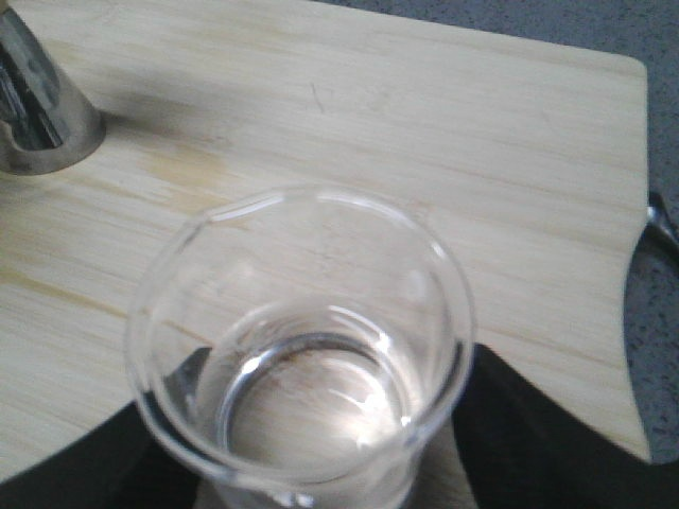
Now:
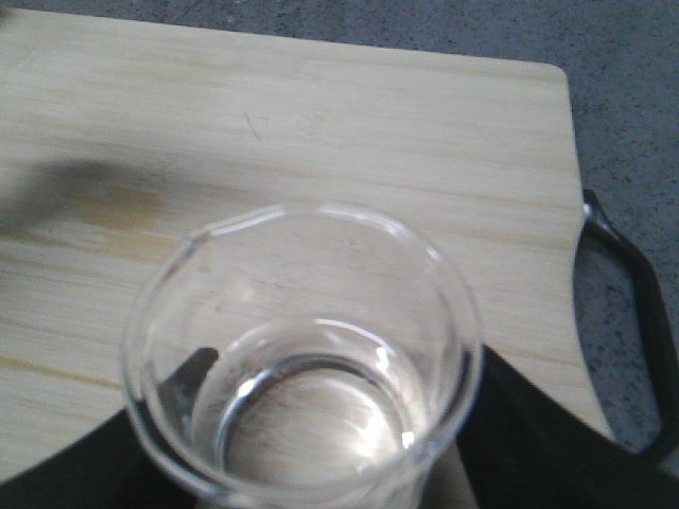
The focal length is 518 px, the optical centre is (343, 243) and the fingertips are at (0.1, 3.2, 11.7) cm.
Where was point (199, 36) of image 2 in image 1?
[275, 3]
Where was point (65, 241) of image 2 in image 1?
[134, 192]
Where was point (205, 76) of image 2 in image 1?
[276, 44]
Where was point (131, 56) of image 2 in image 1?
[207, 18]
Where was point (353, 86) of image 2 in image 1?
[422, 64]
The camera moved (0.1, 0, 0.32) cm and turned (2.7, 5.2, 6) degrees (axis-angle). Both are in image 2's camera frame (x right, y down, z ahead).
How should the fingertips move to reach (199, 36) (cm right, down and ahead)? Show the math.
In image 1: (275, 3)
Lens distortion: small
With the camera's turn undone = (275, 3) rotated by (-2.7, -5.2, -6) degrees = (205, 39)
Disparity in x = 205 - 199 = 6 px, too small to triangulate
Depth ~ 24.9 cm
Right of the camera = (x - centre x) * depth / focal length = (199 - 343) * 24.9 / 518 = -6.9 cm
Down from the camera = (y - centre y) * depth / focal length = (36 - 243) * 24.9 / 518 = -10.0 cm
From the fingertips = (right, down, depth) - fingertips = (-6.9, -10.0, 24.9) - (0.1, 3.2, 11.7) = (-7.0, -13.2, 13.2) cm
If I closed now, would that point be between the fingertips? no
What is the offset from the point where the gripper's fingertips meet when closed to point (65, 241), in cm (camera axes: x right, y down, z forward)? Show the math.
In image 1: (134, 192)
Lens distortion: small, but the parallax is too slight for a reliable depth
Depth ~ 15.8 cm
Right of the camera = (x - centre x) * depth / focal length = (65 - 343) * 15.8 / 518 = -8.5 cm
Down from the camera = (y - centre y) * depth / focal length = (241 - 243) * 15.8 / 518 = -0.1 cm
From the fingertips = (right, down, depth) - fingertips = (-8.5, -0.1, 15.8) - (0.1, 3.2, 11.7) = (-8.6, -3.3, 4.1) cm
If I closed now, would that point be between the fingertips? no
